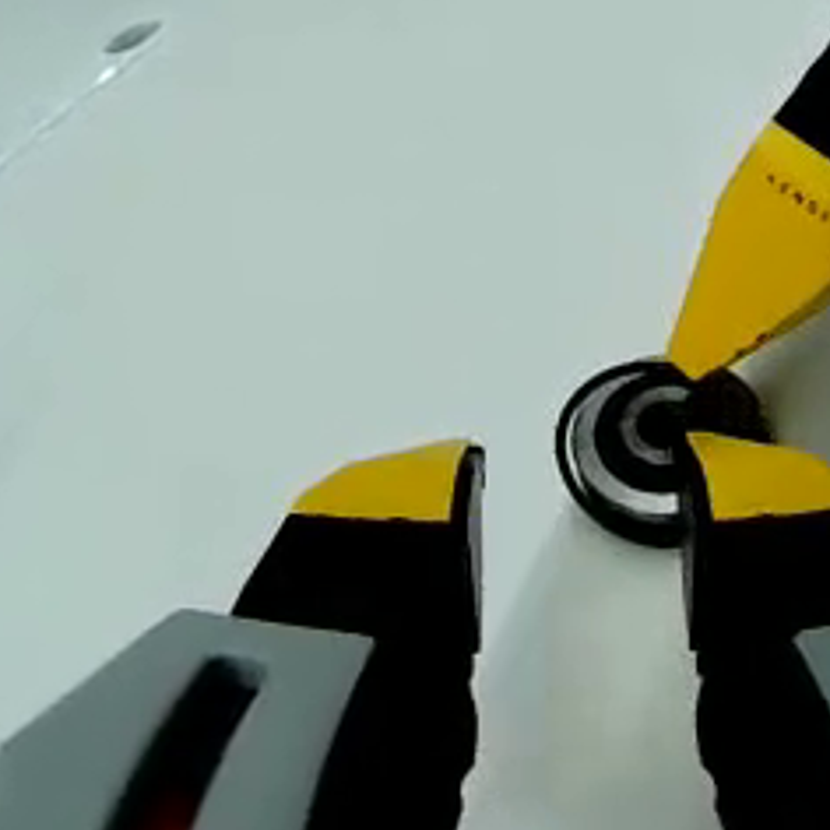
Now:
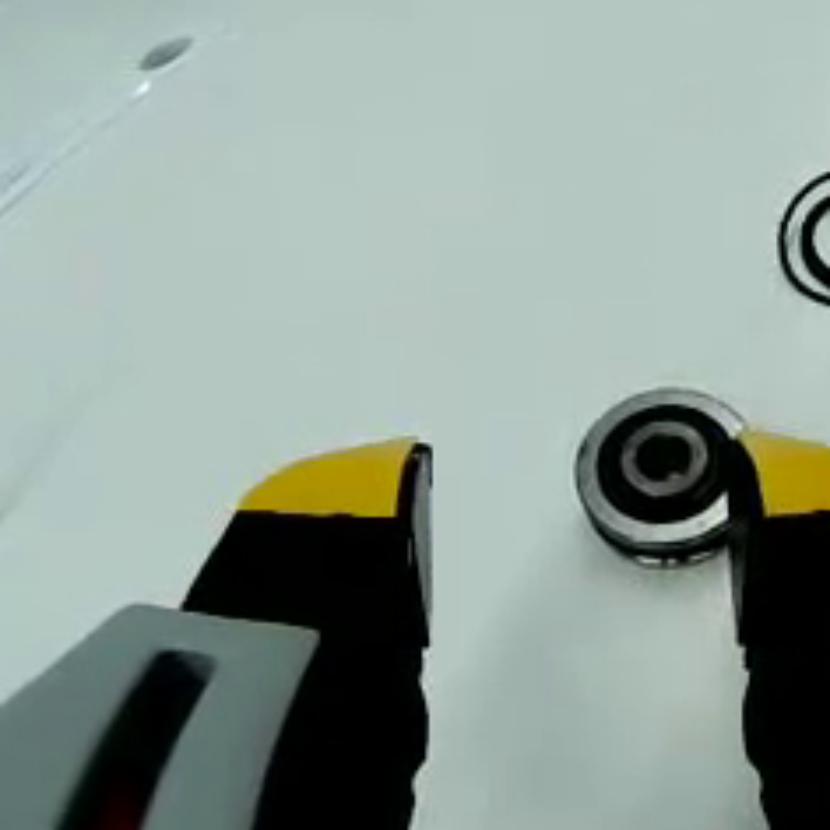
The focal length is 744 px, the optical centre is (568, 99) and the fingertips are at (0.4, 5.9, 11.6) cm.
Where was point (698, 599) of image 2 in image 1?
[665, 588]
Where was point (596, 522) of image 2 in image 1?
[589, 494]
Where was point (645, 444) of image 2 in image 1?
[646, 411]
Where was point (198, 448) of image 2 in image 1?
[168, 440]
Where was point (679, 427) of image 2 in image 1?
[680, 393]
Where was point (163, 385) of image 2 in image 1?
[132, 374]
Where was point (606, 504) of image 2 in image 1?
[605, 472]
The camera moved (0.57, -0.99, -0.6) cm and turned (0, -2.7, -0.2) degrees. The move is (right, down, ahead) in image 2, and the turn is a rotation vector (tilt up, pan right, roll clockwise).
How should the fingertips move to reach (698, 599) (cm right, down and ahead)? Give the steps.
Same point in image 1: (665, 588)
Lens distortion: too large to triangulate
Depth: about 14.0 cm
Right of the camera: about 3.0 cm
Down from the camera: about 11.4 cm
From the fingertips = (right, down, depth) - fingertips = (3.0, 11.4, 14.0) - (0.4, 5.9, 11.6) = (2.6, 5.5, 2.4) cm
Between the fingers? no
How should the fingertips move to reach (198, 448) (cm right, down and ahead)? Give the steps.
Same point in image 1: (168, 440)
Lens distortion: too large to triangulate
Depth: about 19.6 cm
Right of the camera: about -11.7 cm
Down from the camera: about 11.1 cm
From the fingertips = (right, down, depth) - fingertips = (-11.7, 11.1, 19.6) - (0.4, 5.9, 11.6) = (-12.1, 5.2, 8.0) cm
Between the fingers? no
